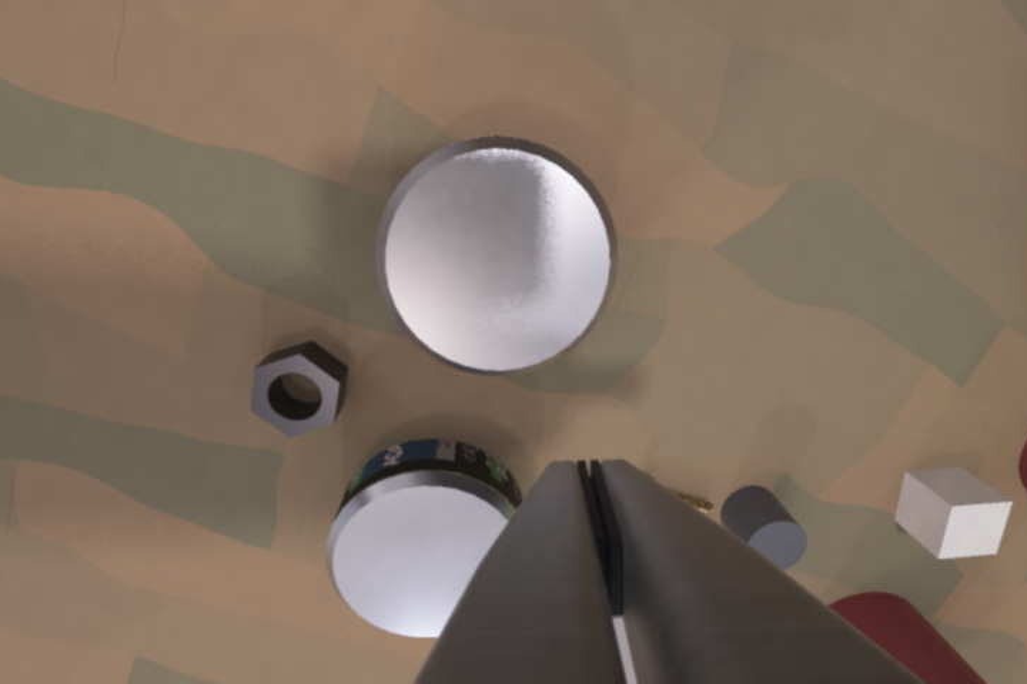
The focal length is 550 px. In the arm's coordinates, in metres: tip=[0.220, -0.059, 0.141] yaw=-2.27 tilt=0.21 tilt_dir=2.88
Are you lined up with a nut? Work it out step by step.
Nut: at (288, 406)
Where the gripper would land: (547, 358)
Gap right in the image ~ -0.104 m
Gap up in the image ~ -0.025 m
Image right, in the arm's axes = (cos(yaw), sin(yaw)) = (cos(-2.27), sin(-2.27)) = (-0.644, -0.765)
Image up, in the arm's axes = (-sin(yaw), cos(yaw)) = (0.765, -0.644)
Move = gap right * image right + gap up * image up = -0.104 * (-0.644, -0.765) + (-0.025) * (0.765, -0.644) = (0.048, 0.096) m
Target = tip + move = (0.220, -0.059) + (0.048, 0.096) = (0.268, 0.037) m
Length of the move = sqrt(0.048**2 + 0.096**2) = 0.107 m
Lined up (within 0.02 m)? 0.107 >= 0.02, so no
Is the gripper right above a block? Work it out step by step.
Block: at (952, 512)
Where the gripper would land: (547, 358)
Gap right in the image ~ 0.185 m
Gap up in the image ~ -0.089 m
Image right, in the arm's axes = (cos(yaw), sin(yaw)) = (cos(-2.27), sin(-2.27)) = (-0.644, -0.765)
Image up, in the arm's axes = (-sin(yaw), cos(yaw)) = (0.765, -0.644)
Move = gap right * image right + gap up * image up = 0.185 * (-0.644, -0.765) + (-0.089) * (0.765, -0.644) = (-0.187, -0.084) m
Target = tip + move = (0.220, -0.059) + (-0.187, -0.084) = (0.033, -0.143) m
Length of the move = sqrt((-0.187)**2 + (-0.084)**2) = 0.205 m
Lined up (within 0.02 m)? 0.205 >= 0.02, so no
